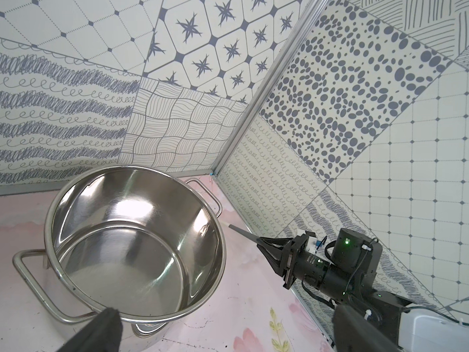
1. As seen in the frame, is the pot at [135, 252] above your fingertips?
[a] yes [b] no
[a]
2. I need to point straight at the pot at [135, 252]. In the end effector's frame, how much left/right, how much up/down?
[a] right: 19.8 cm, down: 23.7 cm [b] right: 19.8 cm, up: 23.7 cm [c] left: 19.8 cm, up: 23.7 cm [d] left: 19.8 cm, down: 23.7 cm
[d]
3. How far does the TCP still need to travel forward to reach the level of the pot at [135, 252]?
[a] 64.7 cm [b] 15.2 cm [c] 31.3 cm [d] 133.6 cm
[c]
